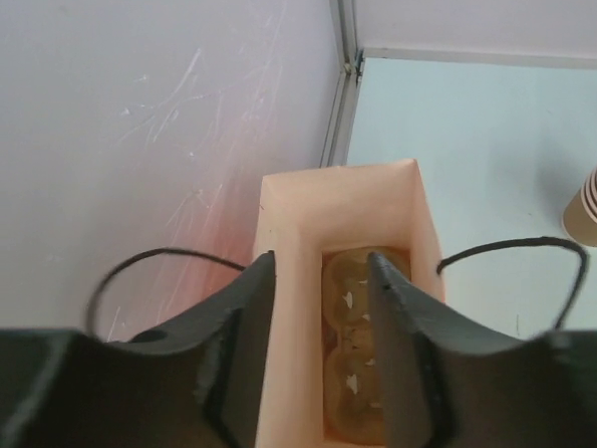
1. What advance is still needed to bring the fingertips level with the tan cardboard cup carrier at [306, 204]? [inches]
6.0 in
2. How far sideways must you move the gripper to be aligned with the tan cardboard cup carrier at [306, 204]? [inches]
0.5 in to the left
